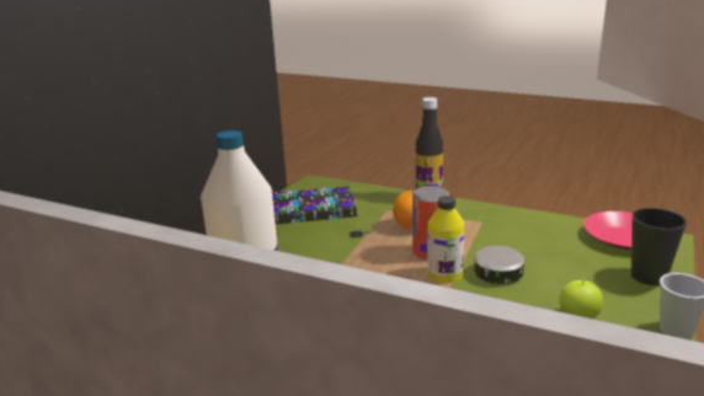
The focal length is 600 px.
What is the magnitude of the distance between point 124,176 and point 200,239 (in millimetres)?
717

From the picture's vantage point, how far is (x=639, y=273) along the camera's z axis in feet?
3.15

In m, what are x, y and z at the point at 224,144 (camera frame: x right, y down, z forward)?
(-0.154, -0.066, 0.751)

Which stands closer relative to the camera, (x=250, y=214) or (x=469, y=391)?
(x=469, y=391)

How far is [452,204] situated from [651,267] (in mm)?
346

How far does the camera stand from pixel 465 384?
1.210ft

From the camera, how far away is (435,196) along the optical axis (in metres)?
1.03

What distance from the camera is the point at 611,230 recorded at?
3.733ft

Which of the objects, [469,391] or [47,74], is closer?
[469,391]

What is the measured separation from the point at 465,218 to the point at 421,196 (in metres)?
0.23

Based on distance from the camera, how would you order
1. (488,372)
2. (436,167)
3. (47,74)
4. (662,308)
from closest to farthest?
(488,372) → (662,308) → (47,74) → (436,167)

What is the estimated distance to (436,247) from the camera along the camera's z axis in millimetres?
978

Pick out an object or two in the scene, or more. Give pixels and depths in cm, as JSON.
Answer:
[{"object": "cup", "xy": [682, 308], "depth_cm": 79.5}, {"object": "bottle", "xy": [430, 148], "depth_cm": 124.5}]

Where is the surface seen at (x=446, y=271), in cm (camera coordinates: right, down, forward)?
(15.9, 12.3, 98.7)

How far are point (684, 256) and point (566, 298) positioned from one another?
1.124 ft

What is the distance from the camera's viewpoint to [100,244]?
491 millimetres

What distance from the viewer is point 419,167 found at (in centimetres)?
127.5

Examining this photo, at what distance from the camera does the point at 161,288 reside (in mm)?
475
